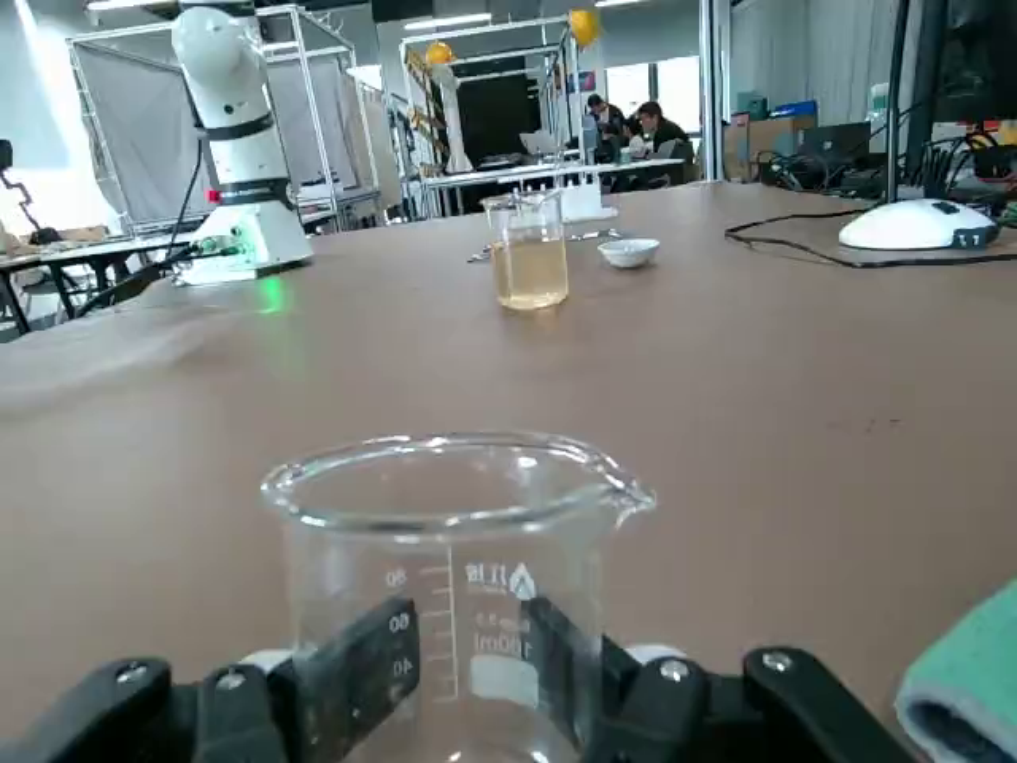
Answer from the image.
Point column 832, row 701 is six centimetres above the table.
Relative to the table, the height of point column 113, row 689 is seven centimetres.
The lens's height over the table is thirteen centimetres.
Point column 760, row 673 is five centimetres above the table.
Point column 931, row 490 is zero centimetres above the table.
